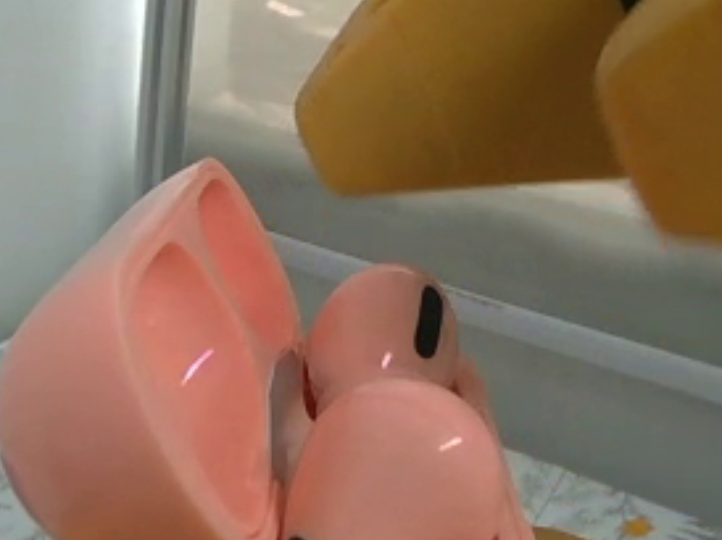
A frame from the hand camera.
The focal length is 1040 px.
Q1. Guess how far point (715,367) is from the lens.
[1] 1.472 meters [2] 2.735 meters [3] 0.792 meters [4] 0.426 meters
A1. [3] 0.792 meters

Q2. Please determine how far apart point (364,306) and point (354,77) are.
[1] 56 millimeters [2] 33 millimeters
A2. [1] 56 millimeters

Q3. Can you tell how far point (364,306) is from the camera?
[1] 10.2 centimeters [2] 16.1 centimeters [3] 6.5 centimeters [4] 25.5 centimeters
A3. [1] 10.2 centimeters

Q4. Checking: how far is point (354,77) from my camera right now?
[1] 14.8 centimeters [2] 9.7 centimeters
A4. [1] 14.8 centimeters

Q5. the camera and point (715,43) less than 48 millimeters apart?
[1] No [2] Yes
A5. [1] No

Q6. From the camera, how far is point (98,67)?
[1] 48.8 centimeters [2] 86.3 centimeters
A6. [2] 86.3 centimeters

